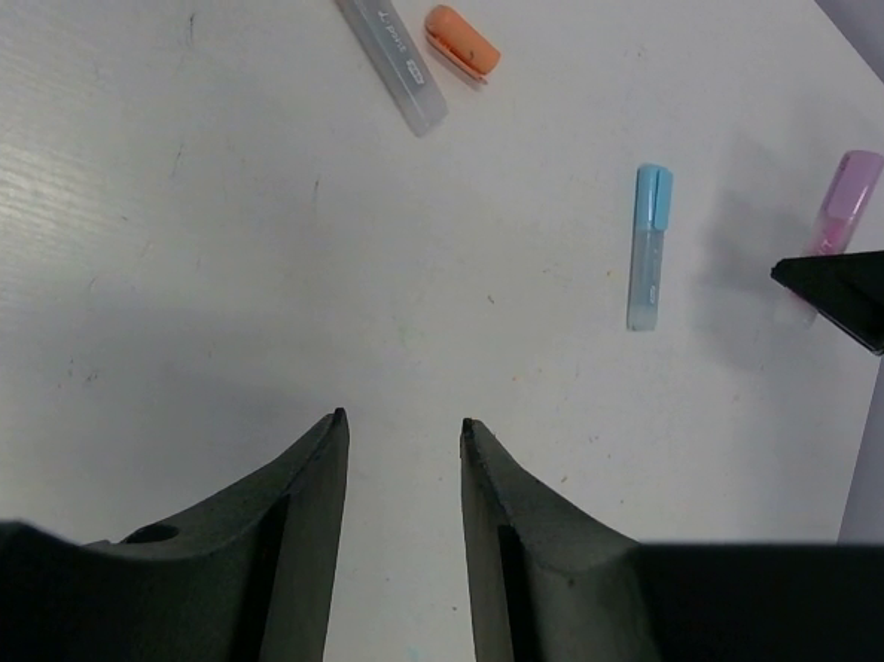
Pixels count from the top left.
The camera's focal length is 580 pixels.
If the pink cap at pixel (862,167) is pushed straight away from the orange cap at pixel (451,33), which way does the pink cap at pixel (862,167) slide in the image, left or right? Answer: right
If you removed whichever of the pink cap at pixel (862,167) or the orange cap at pixel (451,33) is further right in the image, which would remain? Answer: the orange cap
